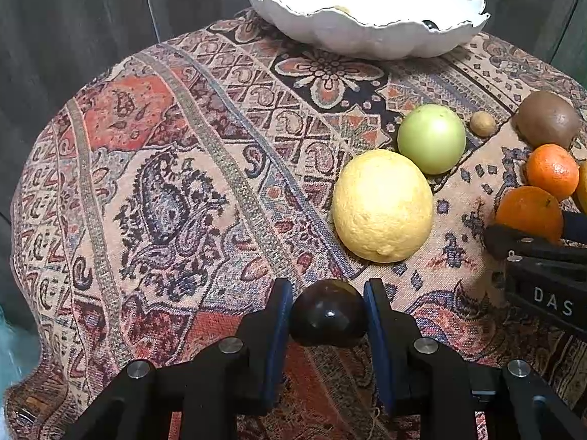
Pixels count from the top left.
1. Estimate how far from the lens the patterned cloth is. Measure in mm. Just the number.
193
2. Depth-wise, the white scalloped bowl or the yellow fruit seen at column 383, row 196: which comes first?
yellow fruit
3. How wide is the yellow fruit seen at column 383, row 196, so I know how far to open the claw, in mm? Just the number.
50
